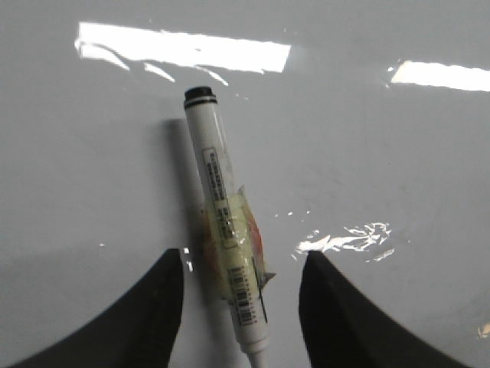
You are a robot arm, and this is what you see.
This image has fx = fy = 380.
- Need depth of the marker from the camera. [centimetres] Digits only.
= 16.7
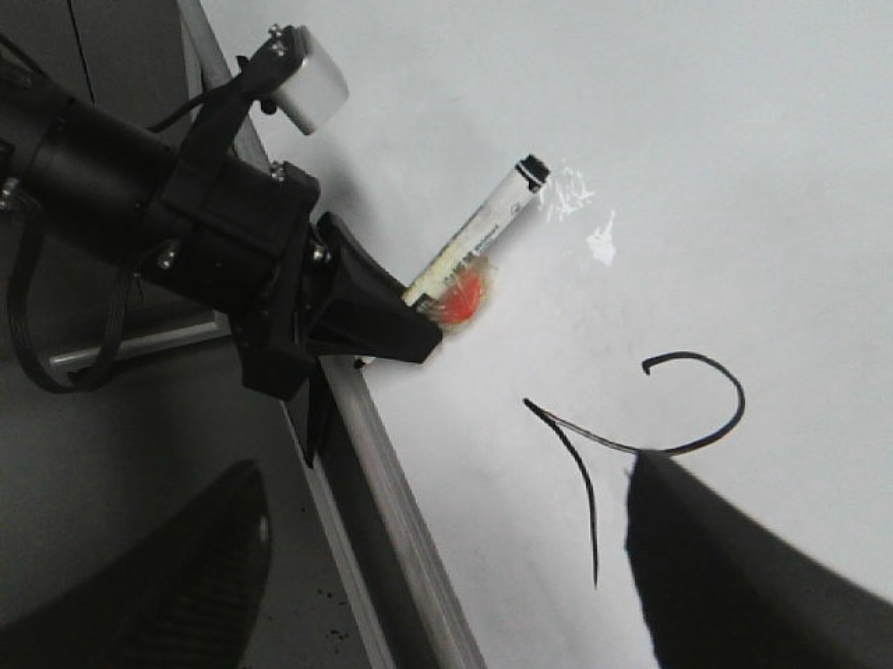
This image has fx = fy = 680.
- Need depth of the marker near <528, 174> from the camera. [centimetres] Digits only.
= 31.4
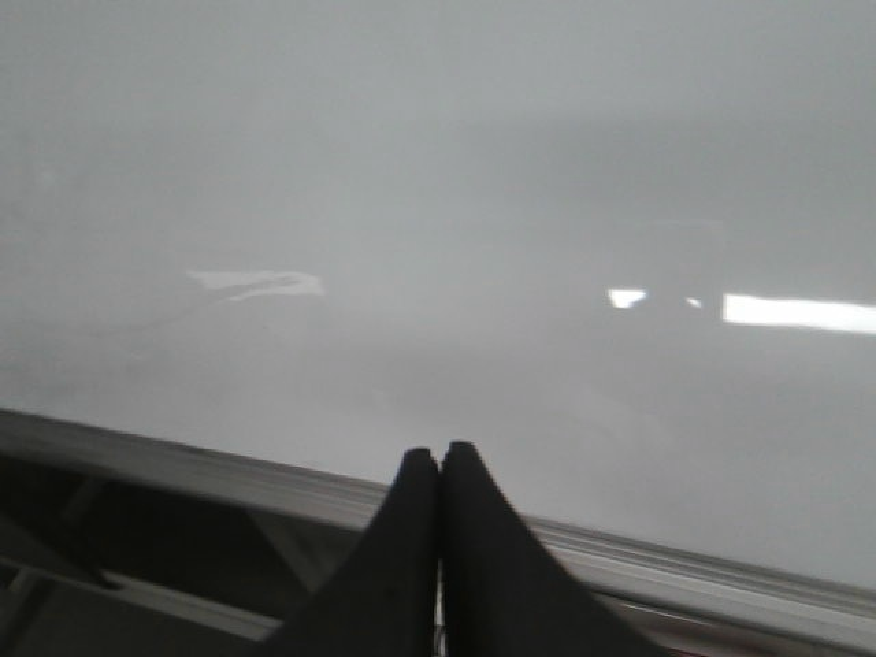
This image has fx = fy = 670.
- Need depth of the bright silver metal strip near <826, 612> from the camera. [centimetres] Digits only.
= 21.1
